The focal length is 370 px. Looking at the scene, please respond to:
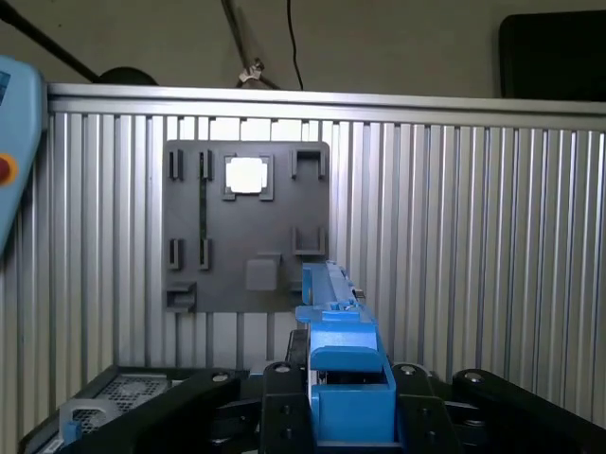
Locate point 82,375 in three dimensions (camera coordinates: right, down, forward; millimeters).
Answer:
(-287, 190, 475)

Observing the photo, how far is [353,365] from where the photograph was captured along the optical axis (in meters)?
0.10

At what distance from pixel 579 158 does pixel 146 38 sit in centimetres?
134.8

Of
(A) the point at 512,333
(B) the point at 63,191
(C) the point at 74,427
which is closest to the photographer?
(C) the point at 74,427

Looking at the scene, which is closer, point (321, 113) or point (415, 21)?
point (321, 113)

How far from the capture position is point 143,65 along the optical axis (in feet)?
4.24

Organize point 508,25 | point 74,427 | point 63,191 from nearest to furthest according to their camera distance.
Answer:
1. point 74,427
2. point 63,191
3. point 508,25

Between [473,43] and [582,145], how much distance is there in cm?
102.1

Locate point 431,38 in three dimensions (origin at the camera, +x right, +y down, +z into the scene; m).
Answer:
(0.452, -0.683, 1.314)

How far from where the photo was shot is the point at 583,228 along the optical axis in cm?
50.0

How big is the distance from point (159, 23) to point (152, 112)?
104.8 cm

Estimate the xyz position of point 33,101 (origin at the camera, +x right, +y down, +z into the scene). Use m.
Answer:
(-0.314, -0.148, 0.425)

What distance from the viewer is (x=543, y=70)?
4.104ft

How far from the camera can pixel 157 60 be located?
50.89 inches

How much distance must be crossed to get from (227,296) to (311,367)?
0.39 metres

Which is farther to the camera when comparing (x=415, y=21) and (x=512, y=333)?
(x=415, y=21)

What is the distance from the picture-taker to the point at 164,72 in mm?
1295

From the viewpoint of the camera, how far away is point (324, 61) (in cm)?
130.0

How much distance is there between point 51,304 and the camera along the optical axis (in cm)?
47.1

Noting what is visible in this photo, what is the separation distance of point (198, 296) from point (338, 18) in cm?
119.9

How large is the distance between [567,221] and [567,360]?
19.1 centimetres

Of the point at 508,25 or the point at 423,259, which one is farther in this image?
the point at 508,25

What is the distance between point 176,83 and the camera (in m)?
1.30
